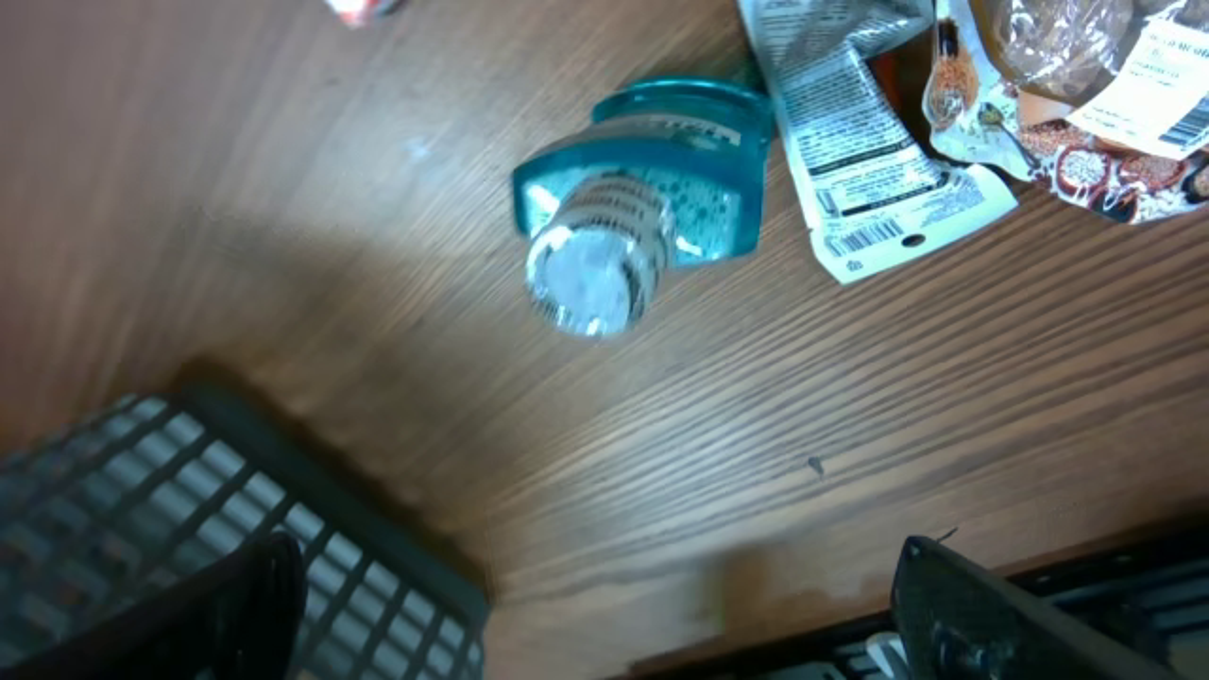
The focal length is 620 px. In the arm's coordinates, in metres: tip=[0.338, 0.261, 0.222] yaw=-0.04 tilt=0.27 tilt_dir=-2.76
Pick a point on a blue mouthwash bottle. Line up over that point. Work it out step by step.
Blue mouthwash bottle: at (639, 195)
Spot straight below the gripper: (723, 166)
Gap right in the picture ≈ -0.011 m
Gap up in the picture ≈ 0.032 m (measured parallel to the ground, though from here the point appears below the landing spot)
Picture right, in the arm's axes = (cos(yaw), sin(yaw)) = (cos(-0.04), sin(-0.04)) = (0.999, -0.040)
Picture up, in the arm's axes = (-sin(yaw), cos(yaw)) = (0.040, 0.999)
Move = gap right · picture right + gap up · picture up = -0.011 · (0.999, -0.040) + 0.032 · (0.040, 0.999) = (-0.010, 0.032) m
New position = tip + move = (0.338, 0.261) + (-0.010, 0.032) = (0.328, 0.293) m
Distance to move = √((-0.010)² + 0.032²) = 0.034 m
Already lined up (within 0.02 m)? 0.034 ≥ 0.02, so no
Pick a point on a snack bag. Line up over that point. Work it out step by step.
Snack bag: at (1068, 85)
Spot straight below the gripper: (723, 166)
Gap right in the picture ≈ 0.118 m
Gap up in the picture ≈ 0.046 m
Picture right, in the arm's axes = (cos(yaw), sin(yaw)) = (cos(-0.04), sin(-0.04)) = (0.999, -0.040)
Picture up, in the arm's axes = (-sin(yaw), cos(yaw)) = (0.040, 0.999)
Move = gap right · picture right + gap up · picture up = 0.118 · (0.999, -0.040) + 0.046 · (0.040, 0.999) = (0.120, 0.041) m
New position = tip + move = (0.338, 0.261) + (0.120, 0.041) = (0.458, 0.302) m
Distance to move = √(0.120² + 0.041²) = 0.127 m
Already lined up (within 0.02 m)? 0.127 ≥ 0.02, so no
